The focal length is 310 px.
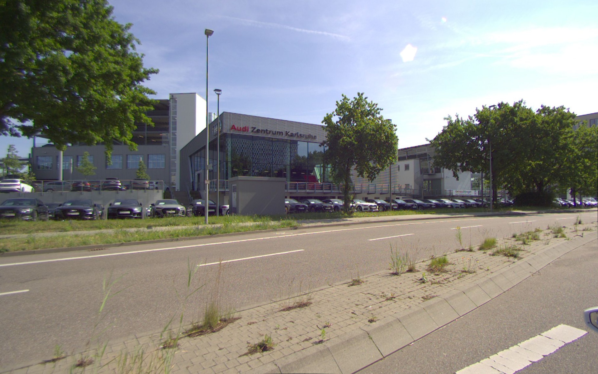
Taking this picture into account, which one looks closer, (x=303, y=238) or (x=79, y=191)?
(x=303, y=238)

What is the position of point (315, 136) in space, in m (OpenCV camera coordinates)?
(1.94, -7.26, 43.81)

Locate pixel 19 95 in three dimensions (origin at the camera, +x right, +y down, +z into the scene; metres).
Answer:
(-10.86, -3.46, 11.80)

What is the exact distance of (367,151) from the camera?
2101 cm

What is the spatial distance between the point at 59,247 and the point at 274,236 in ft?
22.5

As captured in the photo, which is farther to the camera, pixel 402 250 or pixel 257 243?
pixel 257 243

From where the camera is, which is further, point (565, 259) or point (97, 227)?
point (97, 227)

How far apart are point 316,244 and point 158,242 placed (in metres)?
5.63

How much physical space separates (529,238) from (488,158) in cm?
3012

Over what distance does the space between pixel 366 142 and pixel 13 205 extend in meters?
20.6

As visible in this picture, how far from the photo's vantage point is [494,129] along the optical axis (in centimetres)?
3070

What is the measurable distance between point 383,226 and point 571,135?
35299 millimetres

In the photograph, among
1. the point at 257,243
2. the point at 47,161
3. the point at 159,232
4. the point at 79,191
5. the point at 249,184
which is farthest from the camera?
the point at 47,161

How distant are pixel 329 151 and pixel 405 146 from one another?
1860 inches

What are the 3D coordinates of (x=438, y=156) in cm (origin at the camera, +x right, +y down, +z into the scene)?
(1470, -336, 3292)

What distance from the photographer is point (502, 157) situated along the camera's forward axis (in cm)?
2988

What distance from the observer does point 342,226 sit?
15.3 m

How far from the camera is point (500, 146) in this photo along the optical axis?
30437 millimetres

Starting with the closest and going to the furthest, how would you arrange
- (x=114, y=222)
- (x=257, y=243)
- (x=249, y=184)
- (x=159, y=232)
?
1. (x=257, y=243)
2. (x=159, y=232)
3. (x=114, y=222)
4. (x=249, y=184)

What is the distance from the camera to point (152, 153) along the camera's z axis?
2699 inches

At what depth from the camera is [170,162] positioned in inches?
2713

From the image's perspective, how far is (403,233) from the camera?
11527 millimetres

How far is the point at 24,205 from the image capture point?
16493mm
